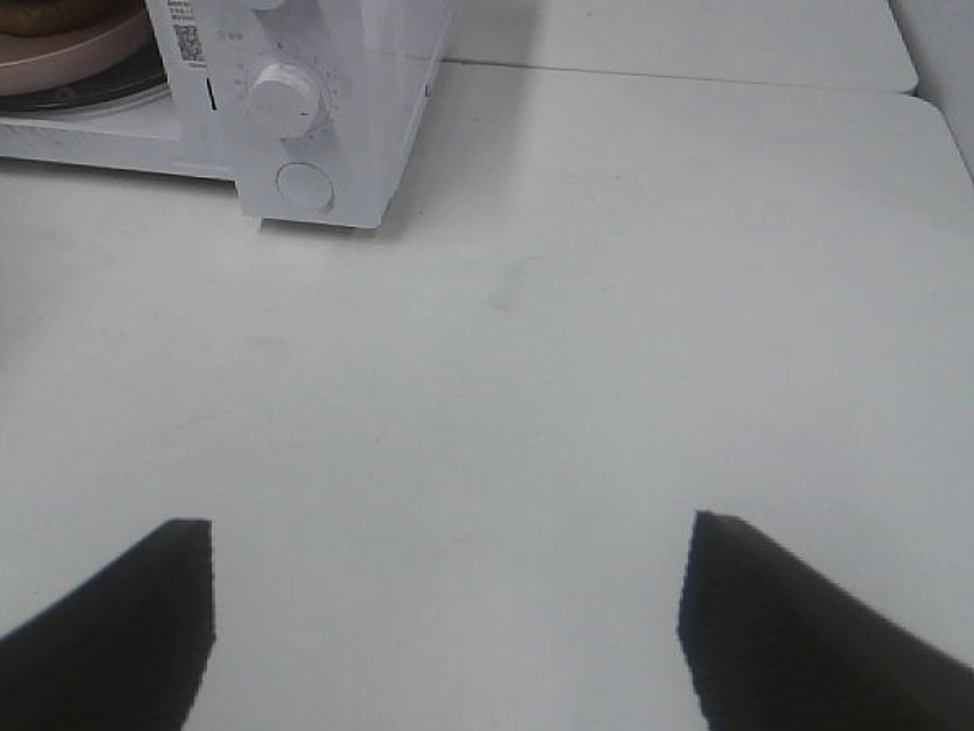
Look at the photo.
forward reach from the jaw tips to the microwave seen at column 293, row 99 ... 0.372m.
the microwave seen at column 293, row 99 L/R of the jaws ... Left.
